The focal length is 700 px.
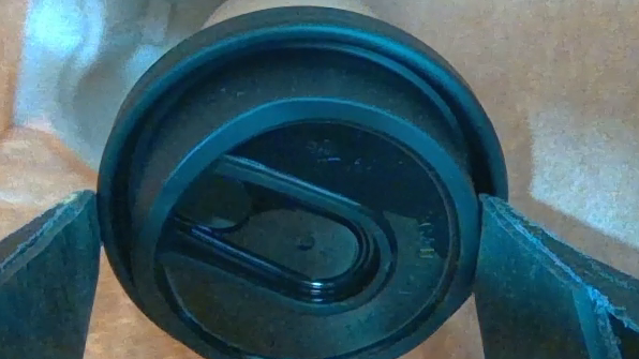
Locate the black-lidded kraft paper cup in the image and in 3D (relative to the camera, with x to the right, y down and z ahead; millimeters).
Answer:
(306,251), at (-3, 14, 142)

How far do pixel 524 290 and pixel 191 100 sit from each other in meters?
0.069

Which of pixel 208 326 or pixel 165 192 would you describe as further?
pixel 208 326

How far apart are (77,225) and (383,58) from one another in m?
0.066

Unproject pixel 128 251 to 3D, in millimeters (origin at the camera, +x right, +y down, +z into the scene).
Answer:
(-39, 14, 142)

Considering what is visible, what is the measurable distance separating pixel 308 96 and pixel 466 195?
37 millimetres

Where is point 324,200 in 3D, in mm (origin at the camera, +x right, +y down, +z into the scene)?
(1, 4, 134)

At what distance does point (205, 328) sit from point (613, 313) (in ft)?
0.275

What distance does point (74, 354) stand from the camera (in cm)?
12.8

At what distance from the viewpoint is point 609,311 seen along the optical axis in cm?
9.0

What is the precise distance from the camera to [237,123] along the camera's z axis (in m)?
0.122

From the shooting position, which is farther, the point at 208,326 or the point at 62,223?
the point at 208,326

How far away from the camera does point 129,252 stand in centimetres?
14.2

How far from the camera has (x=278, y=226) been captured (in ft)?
0.457

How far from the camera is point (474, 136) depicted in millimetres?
143

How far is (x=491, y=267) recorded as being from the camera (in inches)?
5.40

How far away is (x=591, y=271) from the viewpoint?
0.345 ft
